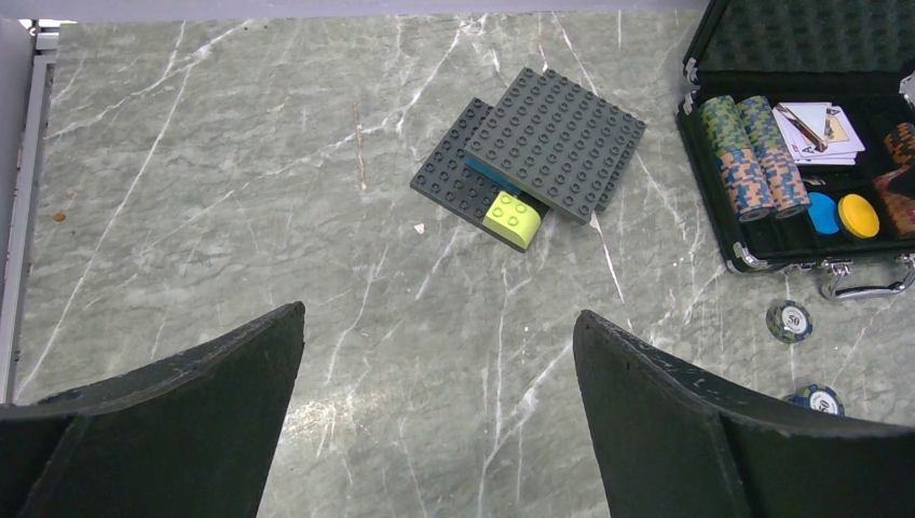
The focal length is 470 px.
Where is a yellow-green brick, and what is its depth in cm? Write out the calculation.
Location: (513, 220)
Opposite edges: (491, 207), (535, 232)
Span in the image = √((535 - 491)² + (232 - 207)²) = 51 px
True span ≈ 4.7 cm
Depth = focal length × true span / span in the image = 470 × 4.7 / 51 = 43.3 cm
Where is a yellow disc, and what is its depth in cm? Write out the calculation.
Location: (856, 210)
Opposite edges: (841, 199), (876, 234)
Span in the image = √((876 - 841)² + (234 - 199)²) = 49 px
True span ≈ 5.2 cm
Depth = focal length × true span / span in the image = 470 × 5.2 / 49 = 49.9 cm
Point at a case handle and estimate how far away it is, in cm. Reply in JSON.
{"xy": [840, 269], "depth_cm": 45.8}
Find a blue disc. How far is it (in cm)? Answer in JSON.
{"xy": [821, 210], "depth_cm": 50.2}
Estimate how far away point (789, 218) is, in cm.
49.3
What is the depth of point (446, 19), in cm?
54.1
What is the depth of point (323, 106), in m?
0.476
